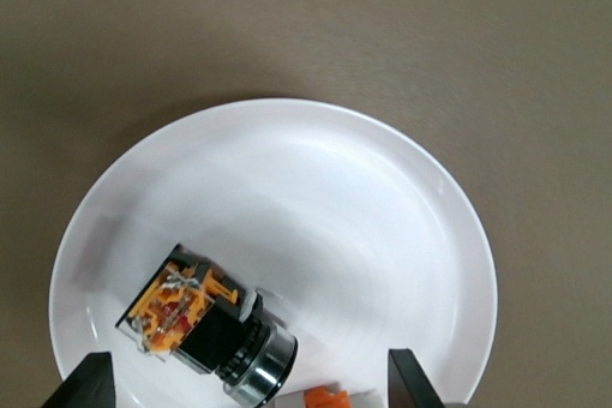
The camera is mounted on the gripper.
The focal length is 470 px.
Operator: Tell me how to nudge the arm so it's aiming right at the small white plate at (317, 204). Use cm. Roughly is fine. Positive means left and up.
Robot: [-3, 5]
